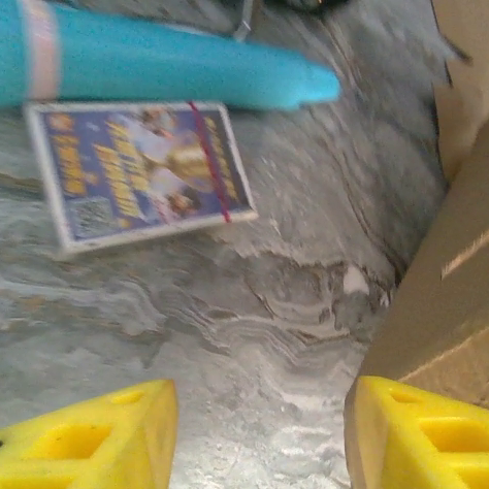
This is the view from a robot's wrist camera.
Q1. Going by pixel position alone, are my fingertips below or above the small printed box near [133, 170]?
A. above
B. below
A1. B. below

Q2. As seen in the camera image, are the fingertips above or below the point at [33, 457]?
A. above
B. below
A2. A. above

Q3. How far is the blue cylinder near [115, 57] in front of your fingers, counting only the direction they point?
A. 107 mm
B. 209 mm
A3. A. 107 mm

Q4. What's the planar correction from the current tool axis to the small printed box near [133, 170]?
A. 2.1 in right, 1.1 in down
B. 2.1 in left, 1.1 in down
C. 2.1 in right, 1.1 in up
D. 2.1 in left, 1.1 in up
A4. D. 2.1 in left, 1.1 in up

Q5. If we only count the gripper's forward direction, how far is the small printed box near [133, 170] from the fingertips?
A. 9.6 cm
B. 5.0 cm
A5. A. 9.6 cm

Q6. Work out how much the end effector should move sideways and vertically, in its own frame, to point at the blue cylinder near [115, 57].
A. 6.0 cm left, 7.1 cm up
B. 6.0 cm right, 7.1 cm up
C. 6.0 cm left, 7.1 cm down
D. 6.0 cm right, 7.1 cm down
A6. A. 6.0 cm left, 7.1 cm up

